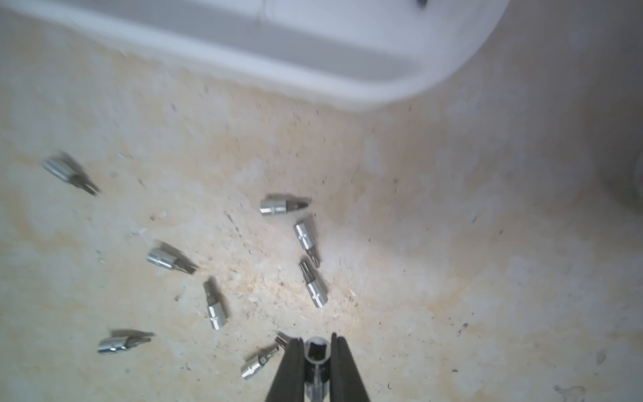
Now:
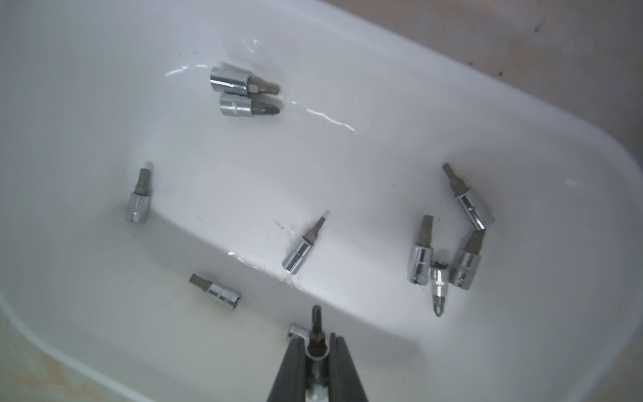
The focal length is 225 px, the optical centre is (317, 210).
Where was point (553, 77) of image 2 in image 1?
out of view
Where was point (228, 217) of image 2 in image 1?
out of view
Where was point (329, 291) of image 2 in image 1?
[299, 15]
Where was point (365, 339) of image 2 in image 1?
[347, 63]
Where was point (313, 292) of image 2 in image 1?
[282, 22]
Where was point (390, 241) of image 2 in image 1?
out of view
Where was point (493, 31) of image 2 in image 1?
out of view
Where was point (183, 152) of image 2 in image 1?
out of view
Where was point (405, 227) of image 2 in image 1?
out of view
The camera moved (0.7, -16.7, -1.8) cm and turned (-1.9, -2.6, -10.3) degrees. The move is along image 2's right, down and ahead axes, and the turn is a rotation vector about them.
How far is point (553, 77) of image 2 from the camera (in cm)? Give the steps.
In image 1: out of view, so can't triangulate
Depth by eye ~ 11.7 cm
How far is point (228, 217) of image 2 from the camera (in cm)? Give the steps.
In image 1: out of view, so can't triangulate
Depth by eye ~ 15.3 cm
